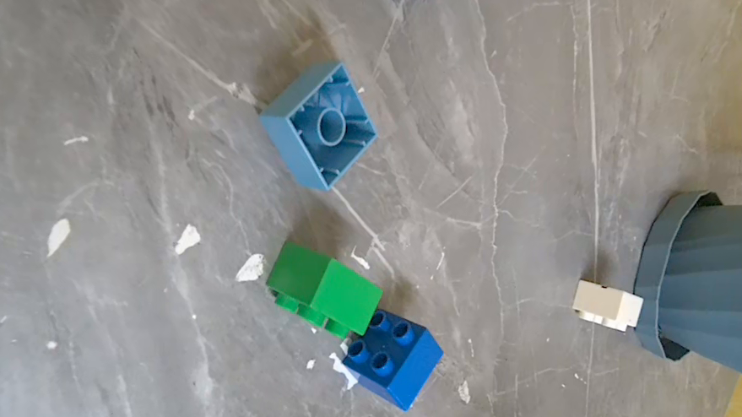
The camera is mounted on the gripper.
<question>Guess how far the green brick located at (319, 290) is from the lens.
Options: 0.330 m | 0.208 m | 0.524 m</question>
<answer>0.208 m</answer>
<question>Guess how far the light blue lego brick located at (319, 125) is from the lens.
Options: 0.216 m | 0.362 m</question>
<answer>0.216 m</answer>
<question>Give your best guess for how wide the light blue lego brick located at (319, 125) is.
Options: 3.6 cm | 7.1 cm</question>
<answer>3.6 cm</answer>
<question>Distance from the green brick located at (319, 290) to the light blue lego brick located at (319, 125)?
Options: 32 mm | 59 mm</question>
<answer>59 mm</answer>
